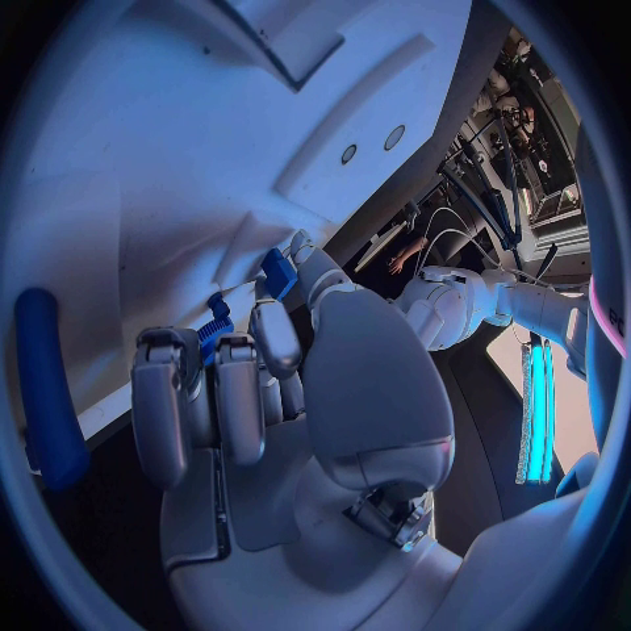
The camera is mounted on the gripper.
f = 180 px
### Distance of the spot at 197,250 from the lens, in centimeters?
8.0 centimeters

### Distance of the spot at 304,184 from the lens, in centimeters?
8.9 centimeters

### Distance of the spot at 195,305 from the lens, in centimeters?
11.6 centimeters

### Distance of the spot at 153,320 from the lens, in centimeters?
8.5 centimeters

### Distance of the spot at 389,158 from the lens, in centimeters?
13.0 centimeters

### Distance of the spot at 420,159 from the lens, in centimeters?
20.7 centimeters

